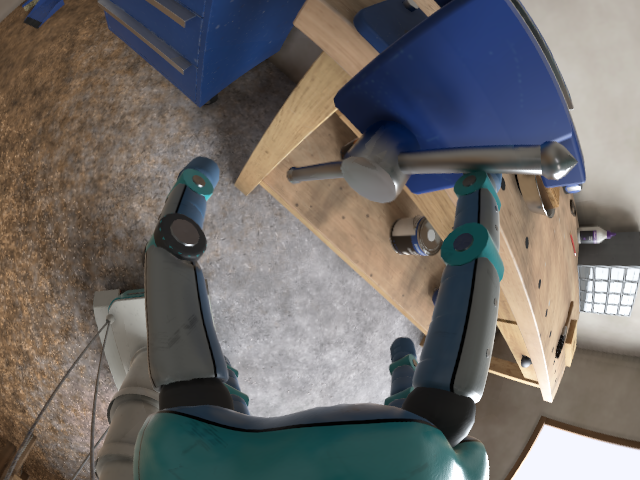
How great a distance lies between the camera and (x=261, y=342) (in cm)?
100.2

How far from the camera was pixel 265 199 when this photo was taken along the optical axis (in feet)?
3.360

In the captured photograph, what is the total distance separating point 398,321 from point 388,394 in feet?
1.558

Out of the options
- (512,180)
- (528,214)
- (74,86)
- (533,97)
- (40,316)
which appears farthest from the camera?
(74,86)

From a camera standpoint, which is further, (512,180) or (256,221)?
(256,221)

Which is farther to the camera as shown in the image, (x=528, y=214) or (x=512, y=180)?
(x=528, y=214)

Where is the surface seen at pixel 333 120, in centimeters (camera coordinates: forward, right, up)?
(88.8, 5.0, 44.6)

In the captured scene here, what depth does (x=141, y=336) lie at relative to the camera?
1.969 ft

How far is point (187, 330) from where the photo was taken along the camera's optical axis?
44 mm

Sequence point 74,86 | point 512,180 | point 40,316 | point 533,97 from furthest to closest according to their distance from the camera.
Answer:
point 74,86 > point 40,316 > point 512,180 > point 533,97

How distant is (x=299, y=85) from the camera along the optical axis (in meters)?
0.330

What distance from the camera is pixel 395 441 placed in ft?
0.079

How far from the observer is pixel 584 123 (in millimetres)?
412

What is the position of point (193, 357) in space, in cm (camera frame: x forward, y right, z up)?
(4.1, -2.4, -2.2)

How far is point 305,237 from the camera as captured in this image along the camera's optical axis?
109.9 cm

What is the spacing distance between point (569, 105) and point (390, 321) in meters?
1.330

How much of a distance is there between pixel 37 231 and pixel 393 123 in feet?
4.134

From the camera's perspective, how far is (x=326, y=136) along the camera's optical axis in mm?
874

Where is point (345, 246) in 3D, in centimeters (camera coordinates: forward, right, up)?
(89.9, 8.9, -2.3)

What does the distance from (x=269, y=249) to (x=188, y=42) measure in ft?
2.635

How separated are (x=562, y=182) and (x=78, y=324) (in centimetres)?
127.9

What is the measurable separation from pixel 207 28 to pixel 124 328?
0.834 meters

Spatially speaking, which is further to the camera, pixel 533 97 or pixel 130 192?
pixel 130 192
